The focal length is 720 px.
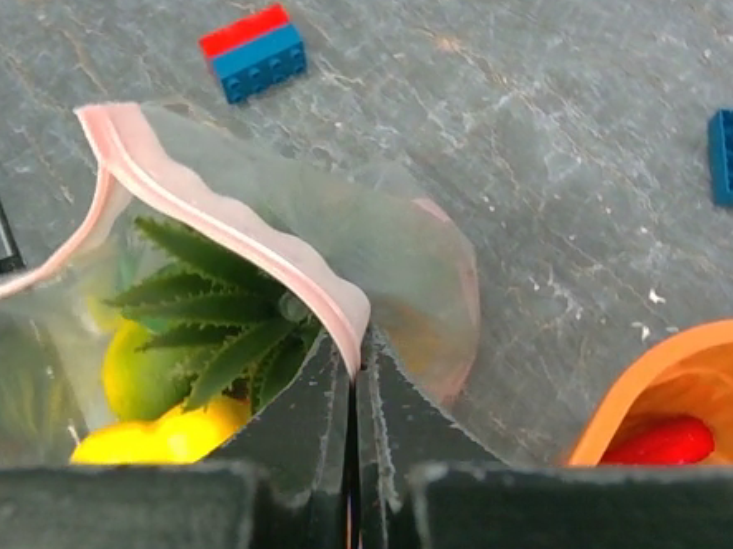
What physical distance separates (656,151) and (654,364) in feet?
0.875

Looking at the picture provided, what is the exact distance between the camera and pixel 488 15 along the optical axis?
0.529m

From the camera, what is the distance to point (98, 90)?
510mm

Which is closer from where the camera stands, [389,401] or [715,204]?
[389,401]

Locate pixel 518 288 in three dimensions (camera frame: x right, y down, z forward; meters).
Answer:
(0.097, 0.009, 0.458)

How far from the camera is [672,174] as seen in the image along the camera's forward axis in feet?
1.590

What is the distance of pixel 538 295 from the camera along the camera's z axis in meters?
0.457

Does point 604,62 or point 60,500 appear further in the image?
point 604,62

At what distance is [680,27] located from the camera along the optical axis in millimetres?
525

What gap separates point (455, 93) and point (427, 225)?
106mm

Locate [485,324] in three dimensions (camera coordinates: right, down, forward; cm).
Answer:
(7.5, 3.1, 45.0)

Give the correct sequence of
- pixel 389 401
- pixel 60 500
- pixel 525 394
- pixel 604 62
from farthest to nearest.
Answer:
pixel 604 62 > pixel 525 394 > pixel 389 401 > pixel 60 500

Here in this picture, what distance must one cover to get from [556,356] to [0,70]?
1.446ft

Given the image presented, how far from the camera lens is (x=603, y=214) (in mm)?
475

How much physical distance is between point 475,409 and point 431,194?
145 mm

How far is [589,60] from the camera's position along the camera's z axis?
0.516 m

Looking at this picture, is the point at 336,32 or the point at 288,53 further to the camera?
the point at 336,32

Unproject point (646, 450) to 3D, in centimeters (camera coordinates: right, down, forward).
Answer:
(14.4, 9.1, 37.1)

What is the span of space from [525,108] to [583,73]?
53 millimetres

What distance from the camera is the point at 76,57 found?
51.9 centimetres

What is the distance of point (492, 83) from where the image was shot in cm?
50.9

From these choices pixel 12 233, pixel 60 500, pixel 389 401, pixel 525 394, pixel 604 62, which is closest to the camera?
pixel 60 500

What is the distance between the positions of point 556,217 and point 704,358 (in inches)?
8.01
